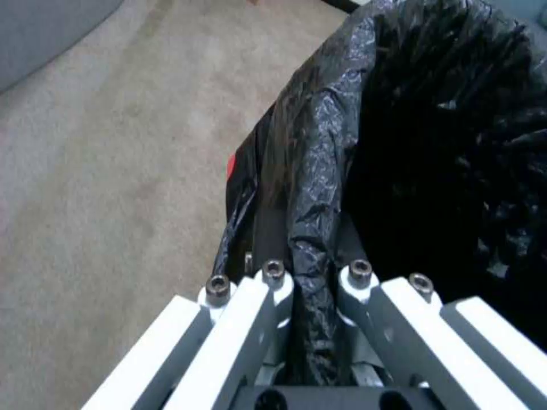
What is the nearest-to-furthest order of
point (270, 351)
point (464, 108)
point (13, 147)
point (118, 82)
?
1. point (270, 351)
2. point (464, 108)
3. point (13, 147)
4. point (118, 82)

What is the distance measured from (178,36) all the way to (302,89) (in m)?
0.84

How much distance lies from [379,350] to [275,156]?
83mm

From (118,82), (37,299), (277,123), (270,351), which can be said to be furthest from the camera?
(118,82)

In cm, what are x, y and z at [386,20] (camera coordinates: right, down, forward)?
(5.8, -7.2, 14.5)

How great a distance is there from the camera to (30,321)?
0.38 meters

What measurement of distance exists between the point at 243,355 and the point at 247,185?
106 millimetres

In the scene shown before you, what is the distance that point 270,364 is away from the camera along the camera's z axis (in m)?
0.09

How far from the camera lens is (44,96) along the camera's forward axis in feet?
1.87

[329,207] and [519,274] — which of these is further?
[519,274]

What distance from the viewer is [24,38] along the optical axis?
546 millimetres

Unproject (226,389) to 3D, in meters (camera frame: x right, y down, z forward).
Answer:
(-0.011, 0.031, 0.061)

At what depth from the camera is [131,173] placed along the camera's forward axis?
54.6 centimetres

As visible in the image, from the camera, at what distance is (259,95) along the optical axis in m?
0.82

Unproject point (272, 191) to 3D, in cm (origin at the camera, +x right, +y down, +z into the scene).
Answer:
(-0.1, -0.5, 13.8)

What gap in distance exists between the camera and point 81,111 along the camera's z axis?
58.3 centimetres

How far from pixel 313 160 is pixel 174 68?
0.76 metres

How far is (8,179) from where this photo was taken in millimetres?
463

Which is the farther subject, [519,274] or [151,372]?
[519,274]

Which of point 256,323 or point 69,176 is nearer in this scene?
point 256,323

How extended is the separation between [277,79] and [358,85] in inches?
32.28

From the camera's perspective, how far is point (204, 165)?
2.026 feet

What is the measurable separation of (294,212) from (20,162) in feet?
1.95
